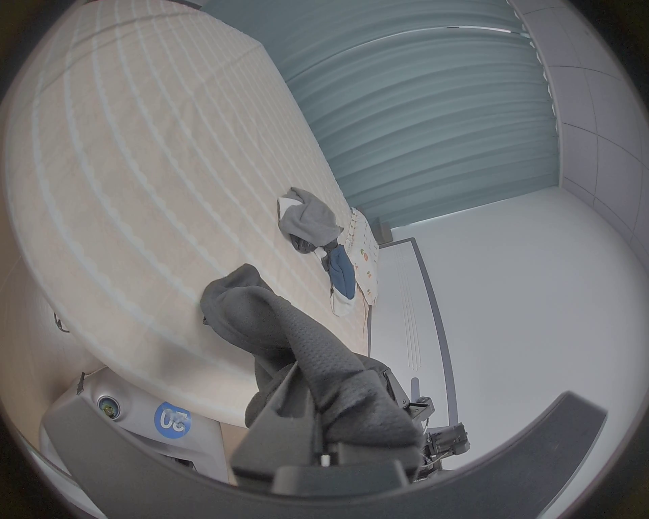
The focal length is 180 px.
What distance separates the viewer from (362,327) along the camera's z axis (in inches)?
38.70

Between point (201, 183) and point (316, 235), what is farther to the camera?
point (316, 235)

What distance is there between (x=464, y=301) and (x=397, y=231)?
3.406ft

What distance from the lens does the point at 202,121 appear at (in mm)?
304

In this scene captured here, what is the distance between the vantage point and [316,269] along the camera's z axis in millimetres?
665

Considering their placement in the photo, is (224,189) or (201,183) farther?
(224,189)

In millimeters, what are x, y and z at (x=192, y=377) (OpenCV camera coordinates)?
(-209, 191, 204)

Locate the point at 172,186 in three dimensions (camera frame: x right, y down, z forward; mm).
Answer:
(-275, -132, 242)

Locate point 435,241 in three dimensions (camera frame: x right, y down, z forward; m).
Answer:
(0.986, -0.155, 1.371)

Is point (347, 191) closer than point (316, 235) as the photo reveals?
No

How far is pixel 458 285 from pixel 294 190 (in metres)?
1.134

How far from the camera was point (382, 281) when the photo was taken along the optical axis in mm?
1285

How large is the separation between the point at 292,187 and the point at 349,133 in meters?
1.108

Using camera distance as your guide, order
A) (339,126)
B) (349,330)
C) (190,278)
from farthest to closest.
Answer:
1. (339,126)
2. (349,330)
3. (190,278)

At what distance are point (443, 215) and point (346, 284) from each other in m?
1.549

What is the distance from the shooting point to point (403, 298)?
3.568 ft

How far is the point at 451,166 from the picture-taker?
126.7 centimetres

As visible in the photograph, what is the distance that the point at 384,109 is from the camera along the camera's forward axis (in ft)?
3.633

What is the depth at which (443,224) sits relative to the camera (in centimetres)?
147.5

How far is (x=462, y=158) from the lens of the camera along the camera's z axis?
46.82 inches

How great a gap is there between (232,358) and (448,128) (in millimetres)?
1947

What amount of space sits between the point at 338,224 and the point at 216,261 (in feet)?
2.665

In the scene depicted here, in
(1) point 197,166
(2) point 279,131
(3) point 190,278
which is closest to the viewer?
(3) point 190,278
